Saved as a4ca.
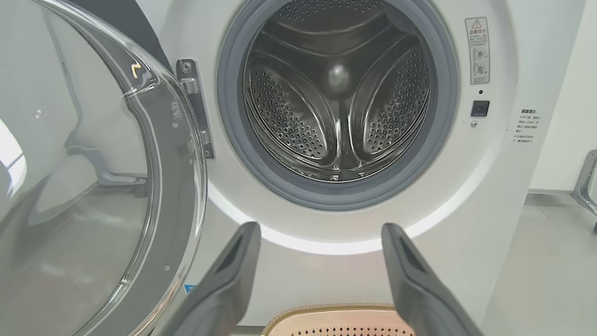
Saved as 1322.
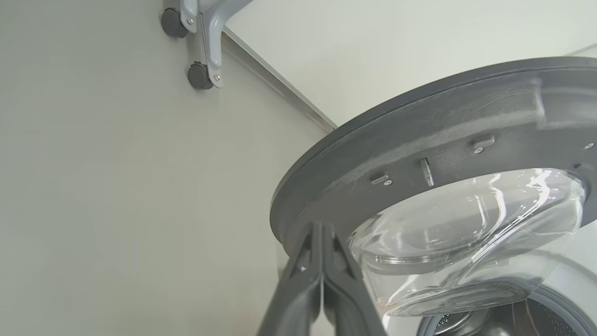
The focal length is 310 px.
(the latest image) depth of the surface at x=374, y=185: 254 mm
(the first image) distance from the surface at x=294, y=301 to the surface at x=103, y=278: 343 mm
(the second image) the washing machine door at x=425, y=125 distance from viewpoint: 215 mm
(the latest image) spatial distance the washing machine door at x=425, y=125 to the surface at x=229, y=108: 681 mm
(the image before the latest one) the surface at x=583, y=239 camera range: 807 mm
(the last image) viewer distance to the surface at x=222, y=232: 649 mm
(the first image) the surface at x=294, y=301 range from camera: 539 mm
